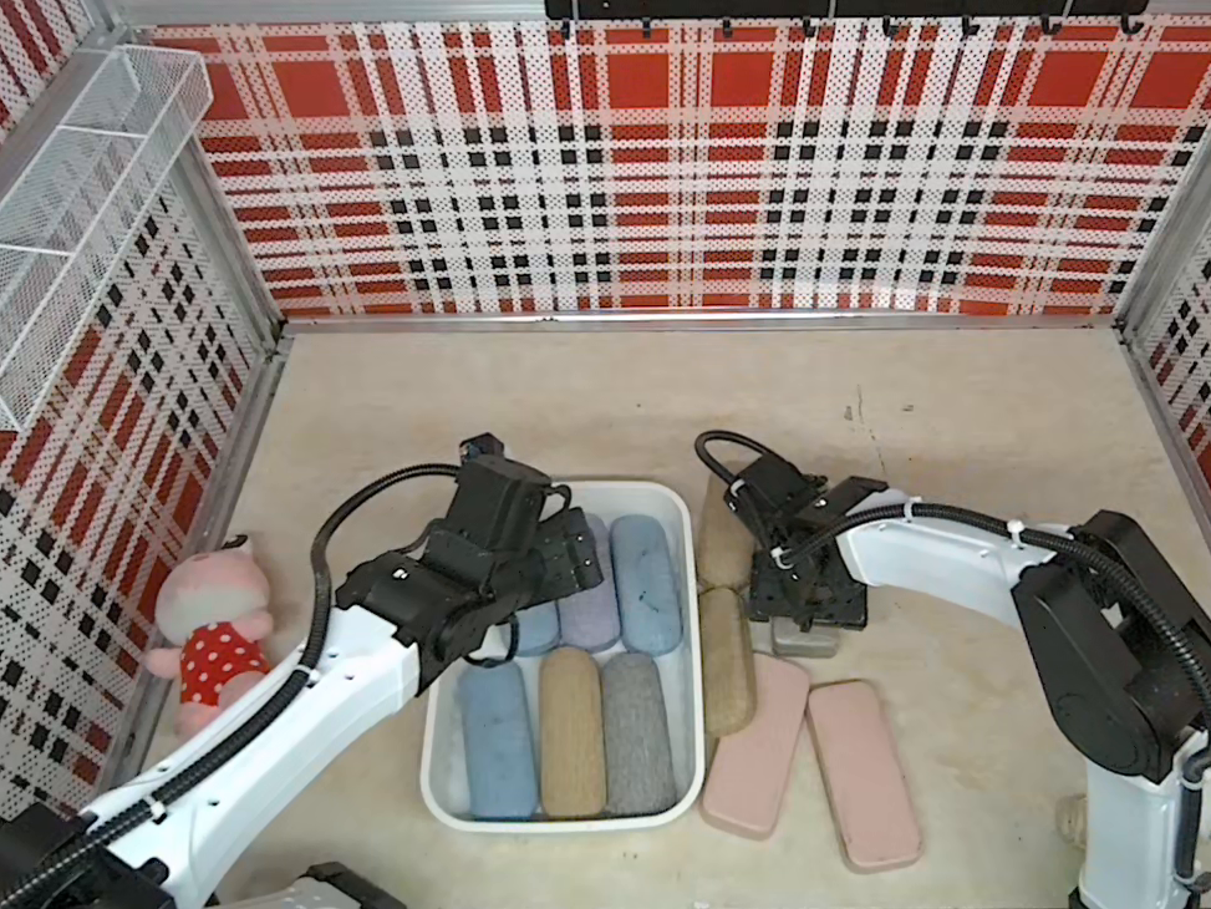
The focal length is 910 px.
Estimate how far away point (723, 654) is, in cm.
87.4
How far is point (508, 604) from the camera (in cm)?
66.7
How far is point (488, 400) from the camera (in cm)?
115.9
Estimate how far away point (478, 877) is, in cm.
81.1
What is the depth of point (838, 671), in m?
0.908
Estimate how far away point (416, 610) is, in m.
0.564
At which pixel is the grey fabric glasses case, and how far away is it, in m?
(639, 780), 0.818 m
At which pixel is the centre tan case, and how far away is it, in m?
(571, 735), 0.844 m
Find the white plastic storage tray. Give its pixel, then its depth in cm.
(681, 504), 96.5 cm
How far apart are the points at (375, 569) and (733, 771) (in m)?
0.416
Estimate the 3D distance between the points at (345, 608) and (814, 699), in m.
0.491
